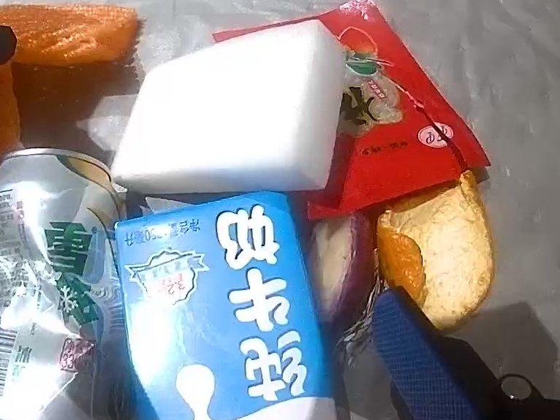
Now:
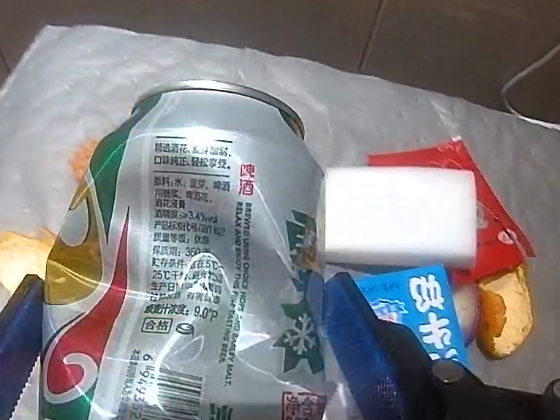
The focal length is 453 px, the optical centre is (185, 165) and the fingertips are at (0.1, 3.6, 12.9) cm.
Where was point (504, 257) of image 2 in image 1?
[431, 163]
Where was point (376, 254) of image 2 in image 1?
[180, 179]
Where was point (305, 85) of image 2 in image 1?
out of view
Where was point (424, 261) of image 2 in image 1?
[250, 185]
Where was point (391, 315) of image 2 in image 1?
[182, 275]
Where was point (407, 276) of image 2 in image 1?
[217, 210]
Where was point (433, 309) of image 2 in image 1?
[256, 264]
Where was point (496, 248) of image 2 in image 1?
[413, 154]
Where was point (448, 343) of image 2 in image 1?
[283, 322]
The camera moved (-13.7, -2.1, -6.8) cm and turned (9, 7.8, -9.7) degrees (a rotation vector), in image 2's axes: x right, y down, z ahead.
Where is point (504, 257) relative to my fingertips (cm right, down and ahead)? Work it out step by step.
Same point in image 1: (431, 163)
Lens distortion: too large to triangulate
Depth by eye ≈ 24.0 cm
Right of the camera ≈ 21.1 cm
Down from the camera ≈ 6.1 cm
From the fingertips = (right, down, depth) - fingertips = (21.1, 6.1, 24.0) - (0.1, 3.6, 12.9) = (21.0, 2.5, 11.1) cm
Is that point where the fingertips would close? no
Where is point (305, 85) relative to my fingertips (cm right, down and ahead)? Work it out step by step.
Same point in image 1: out of view, so can't triangulate
Depth by eye ≈ 35.5 cm
Right of the camera ≈ 9.8 cm
Down from the camera ≈ -6.5 cm
From the fingertips = (right, down, depth) - fingertips = (9.8, -6.5, 35.5) - (0.1, 3.6, 12.9) = (9.7, -10.1, 22.6) cm
Is that point where the fingertips would close? no
